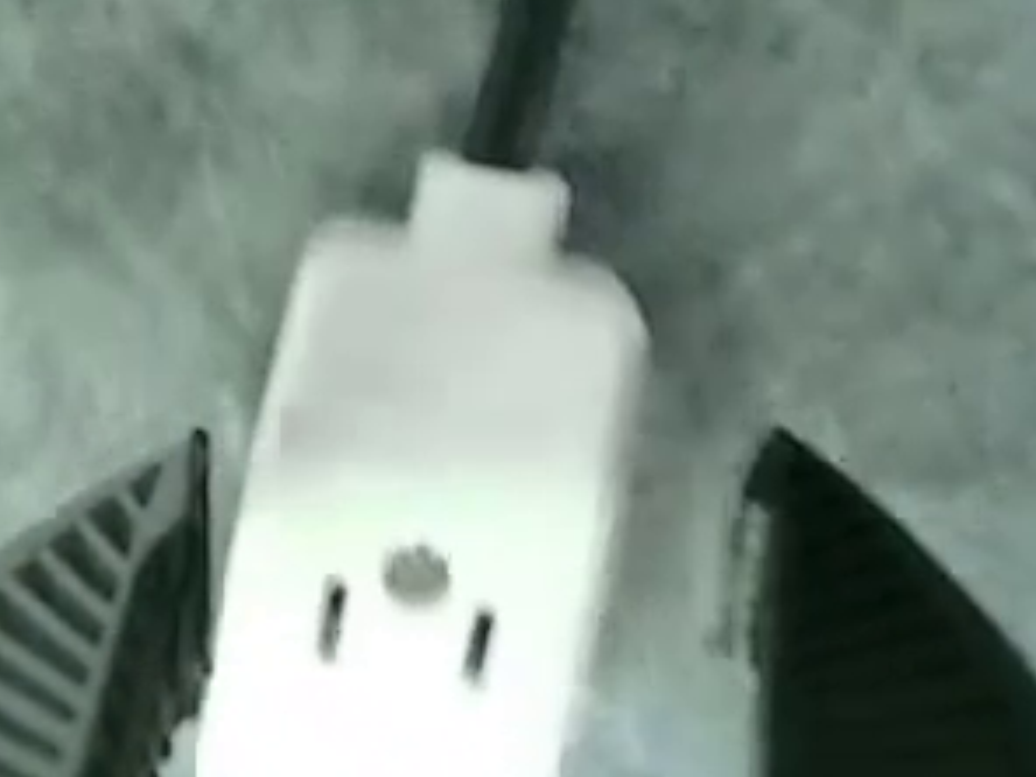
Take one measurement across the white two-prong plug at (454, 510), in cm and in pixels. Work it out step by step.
True size ≈ 3.0 cm
Opposite edges: (250, 467), (613, 544)
Size in the image = √((613 - 250)² + (544 - 467)²) = 371 px
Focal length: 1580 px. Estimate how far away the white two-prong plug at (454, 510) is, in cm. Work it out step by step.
Distance from the camera = focal length · true size / size in the image = 1580 · 3.0 / 371 = 12.8 cm
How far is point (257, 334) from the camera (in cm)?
14.3
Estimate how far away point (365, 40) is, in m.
0.13
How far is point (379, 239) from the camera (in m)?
0.13
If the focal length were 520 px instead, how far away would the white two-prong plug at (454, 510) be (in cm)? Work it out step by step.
Distance from the camera = focal length · true size / size in the image = 520 · 3.0 / 371 = 4.2 cm
